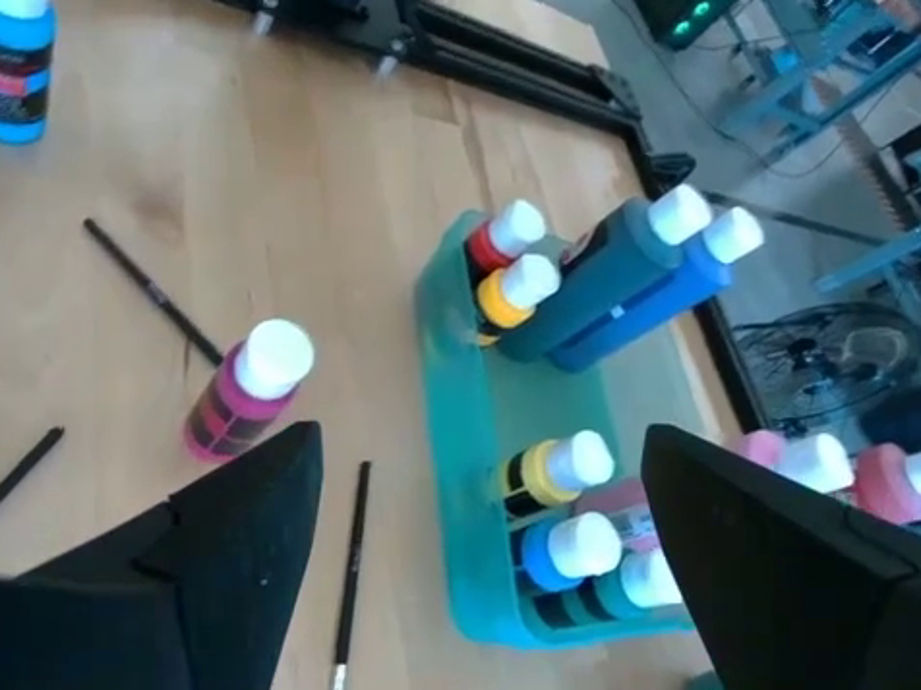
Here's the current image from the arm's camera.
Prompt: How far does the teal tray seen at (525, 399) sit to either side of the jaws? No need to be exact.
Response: Close to 6 cm to the right.

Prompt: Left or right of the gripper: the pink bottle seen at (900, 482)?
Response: For the pink bottle seen at (900, 482), it's right.

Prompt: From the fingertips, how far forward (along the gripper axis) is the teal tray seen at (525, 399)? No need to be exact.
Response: Around 31 cm to go.

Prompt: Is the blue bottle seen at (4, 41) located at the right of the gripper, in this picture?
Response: no

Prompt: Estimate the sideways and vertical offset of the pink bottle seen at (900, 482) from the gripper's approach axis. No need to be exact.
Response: Shift 28 cm to the right and 16 cm down.

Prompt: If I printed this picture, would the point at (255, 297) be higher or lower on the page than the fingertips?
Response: The point at (255, 297) is higher in the picture.

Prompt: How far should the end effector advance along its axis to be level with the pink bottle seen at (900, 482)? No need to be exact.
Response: That'd be 24 cm.

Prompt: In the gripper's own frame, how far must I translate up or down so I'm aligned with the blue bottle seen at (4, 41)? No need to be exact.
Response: Go 8 cm up.

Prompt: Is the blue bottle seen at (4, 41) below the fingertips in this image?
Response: No.

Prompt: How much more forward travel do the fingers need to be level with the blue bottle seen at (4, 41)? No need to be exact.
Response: Still 21 cm.

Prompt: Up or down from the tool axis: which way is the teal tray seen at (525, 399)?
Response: To aim directly at the teal tray seen at (525, 399), the end effector must shift, in its own frame, down.

